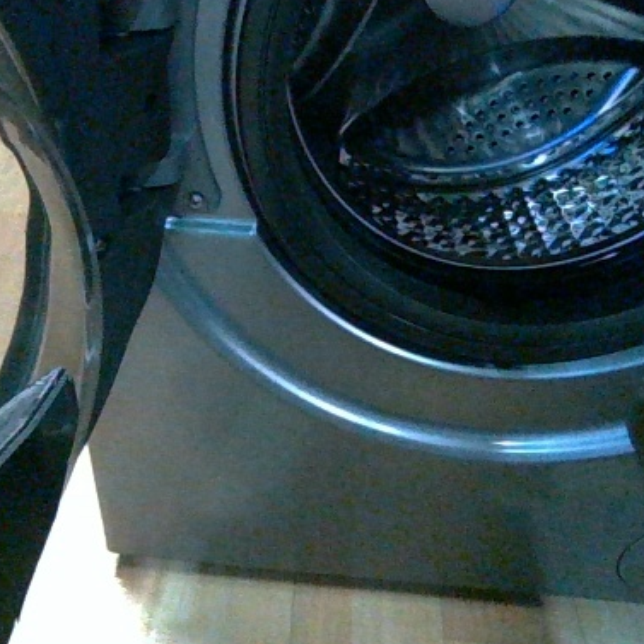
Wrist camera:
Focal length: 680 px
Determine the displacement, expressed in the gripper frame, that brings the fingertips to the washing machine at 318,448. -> Right 1.7 centimeters, then down 30.1 centimeters, then forward 29.3 centimeters
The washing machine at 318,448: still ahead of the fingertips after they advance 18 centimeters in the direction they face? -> Yes
